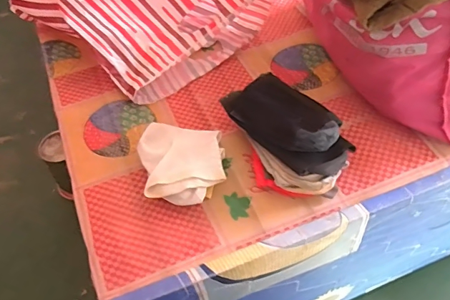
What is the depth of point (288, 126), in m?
0.514
